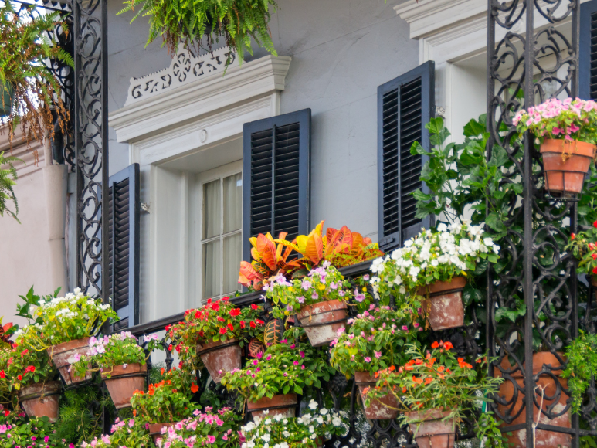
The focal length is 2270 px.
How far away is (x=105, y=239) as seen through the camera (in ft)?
46.4

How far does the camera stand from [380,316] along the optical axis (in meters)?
10.4

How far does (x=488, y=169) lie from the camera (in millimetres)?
9836

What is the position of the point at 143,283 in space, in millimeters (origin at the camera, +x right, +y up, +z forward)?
(-1216, -463, 17812)

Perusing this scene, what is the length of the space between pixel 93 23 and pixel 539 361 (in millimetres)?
10408

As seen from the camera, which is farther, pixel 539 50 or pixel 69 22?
pixel 69 22

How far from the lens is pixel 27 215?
20.2 m

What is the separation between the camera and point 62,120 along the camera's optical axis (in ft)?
59.5

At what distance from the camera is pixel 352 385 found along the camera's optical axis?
11257mm

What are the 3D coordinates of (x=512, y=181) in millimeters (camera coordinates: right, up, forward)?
(935, 187, 9938)

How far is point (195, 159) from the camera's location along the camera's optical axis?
58.1ft

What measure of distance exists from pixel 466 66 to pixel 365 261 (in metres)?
3.44

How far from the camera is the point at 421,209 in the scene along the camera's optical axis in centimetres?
1023

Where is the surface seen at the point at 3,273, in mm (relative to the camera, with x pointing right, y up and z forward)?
(-2670, -451, 20577)

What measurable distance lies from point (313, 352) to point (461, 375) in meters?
1.99

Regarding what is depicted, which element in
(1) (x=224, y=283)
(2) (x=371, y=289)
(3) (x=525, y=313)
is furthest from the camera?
(1) (x=224, y=283)

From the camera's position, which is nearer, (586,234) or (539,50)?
(586,234)

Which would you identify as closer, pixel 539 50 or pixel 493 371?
pixel 493 371

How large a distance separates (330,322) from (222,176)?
701 cm

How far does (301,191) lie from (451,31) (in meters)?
1.89

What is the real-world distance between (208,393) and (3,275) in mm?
8439

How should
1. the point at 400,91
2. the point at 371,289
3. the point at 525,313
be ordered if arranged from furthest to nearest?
the point at 400,91 > the point at 371,289 > the point at 525,313

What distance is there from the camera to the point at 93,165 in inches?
643
